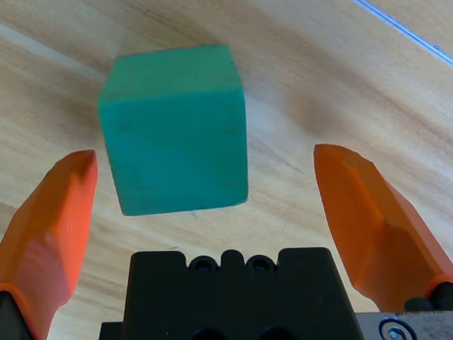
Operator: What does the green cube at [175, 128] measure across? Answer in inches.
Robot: approximately 1.6 in
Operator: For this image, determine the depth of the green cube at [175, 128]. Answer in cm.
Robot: approximately 10.6 cm
